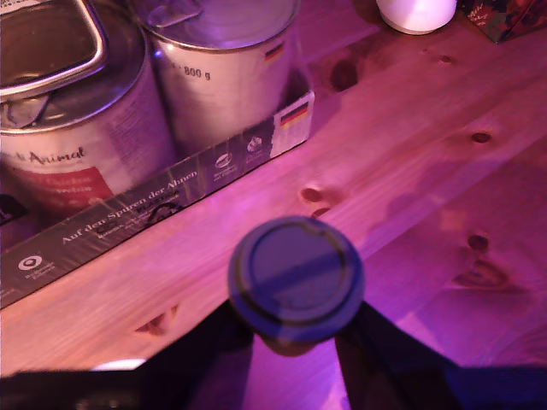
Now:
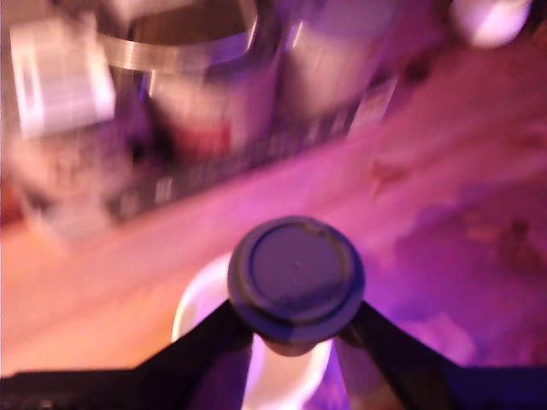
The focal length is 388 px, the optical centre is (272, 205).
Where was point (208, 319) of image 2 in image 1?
on the gripper
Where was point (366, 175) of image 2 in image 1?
[297, 205]
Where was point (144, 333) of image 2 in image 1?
out of view
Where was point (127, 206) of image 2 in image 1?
out of view
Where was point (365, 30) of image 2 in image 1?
[255, 37]
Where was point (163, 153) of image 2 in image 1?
[15, 223]
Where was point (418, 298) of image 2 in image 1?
hidden
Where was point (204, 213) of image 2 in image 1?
[100, 283]
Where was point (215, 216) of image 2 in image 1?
[115, 285]
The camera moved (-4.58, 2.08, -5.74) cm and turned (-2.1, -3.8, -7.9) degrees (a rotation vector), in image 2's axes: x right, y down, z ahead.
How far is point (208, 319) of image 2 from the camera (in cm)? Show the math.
Match in image 1: it moves with the camera, so can't triangulate
Depth by eye ≈ 10.4 cm
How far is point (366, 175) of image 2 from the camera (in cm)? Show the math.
Match in image 1: (297, 205)
Lens distortion: small
Corrected for the turn = (297, 205) rotated by (2.1, 3.8, 7.9) degrees = (324, 196)
Shift in x = 324 − 366 = -42 px
Pixels from centre = 324 − 272 = 52 px
Depth = (focal length × move right − pixels from centre × move ahead) / shift = (388 × (-4.58) − 52 × (-5.74)) / (-42) = (-1777.04 − (-298.48)) / (-42) = -1478.56 / (-42) = 35.2 cm
